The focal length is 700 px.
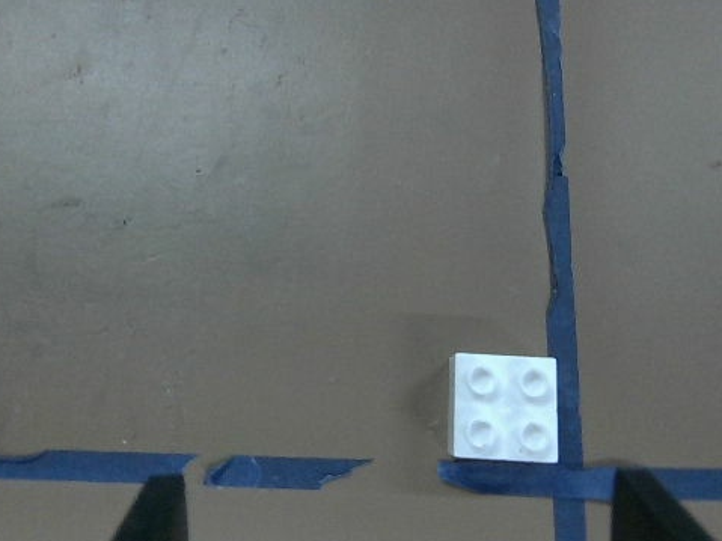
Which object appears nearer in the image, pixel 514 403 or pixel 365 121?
pixel 514 403

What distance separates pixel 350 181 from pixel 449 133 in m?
0.042

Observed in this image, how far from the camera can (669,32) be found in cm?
27.0

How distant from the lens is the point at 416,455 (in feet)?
0.780

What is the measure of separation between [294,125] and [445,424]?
122mm

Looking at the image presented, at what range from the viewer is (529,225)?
0.835 feet

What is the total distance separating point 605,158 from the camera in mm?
259

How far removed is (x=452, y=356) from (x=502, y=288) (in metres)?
0.035

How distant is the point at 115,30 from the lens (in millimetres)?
276

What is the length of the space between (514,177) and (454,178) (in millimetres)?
22

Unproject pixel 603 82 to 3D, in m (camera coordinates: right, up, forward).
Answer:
(0.092, 0.072, 0.266)

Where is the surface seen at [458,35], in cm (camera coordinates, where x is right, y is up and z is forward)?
(3.8, 9.2, 27.2)

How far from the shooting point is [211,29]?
275 millimetres

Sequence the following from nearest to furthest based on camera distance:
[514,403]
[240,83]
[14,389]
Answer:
[514,403] < [14,389] < [240,83]

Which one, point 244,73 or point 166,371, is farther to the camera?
point 244,73

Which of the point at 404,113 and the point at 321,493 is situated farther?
the point at 404,113

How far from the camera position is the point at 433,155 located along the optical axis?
0.856 ft

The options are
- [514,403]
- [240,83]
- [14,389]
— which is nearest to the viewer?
[514,403]

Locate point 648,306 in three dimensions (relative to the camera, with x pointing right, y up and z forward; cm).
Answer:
(10.0, -1.2, 24.7)

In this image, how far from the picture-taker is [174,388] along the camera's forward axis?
0.244m

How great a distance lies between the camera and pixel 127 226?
0.258 metres

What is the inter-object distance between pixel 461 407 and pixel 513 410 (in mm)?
16

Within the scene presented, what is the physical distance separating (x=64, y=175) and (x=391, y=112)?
0.127m
